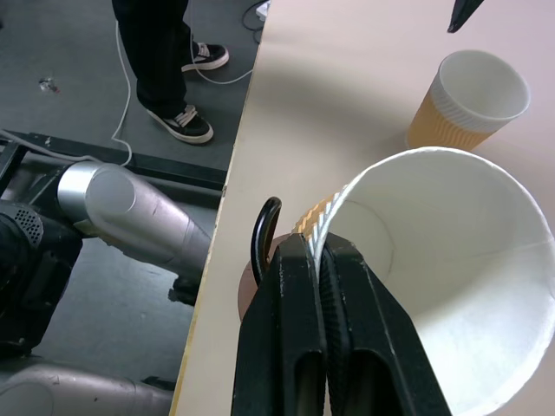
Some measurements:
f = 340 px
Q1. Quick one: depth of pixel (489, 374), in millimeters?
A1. 96

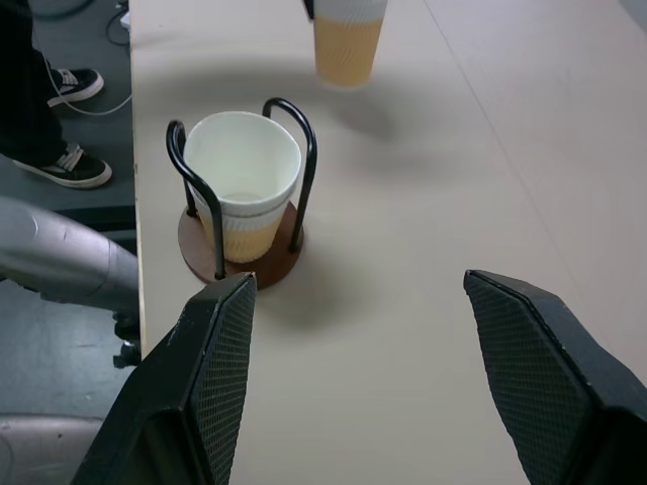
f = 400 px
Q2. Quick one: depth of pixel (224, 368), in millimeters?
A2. 75

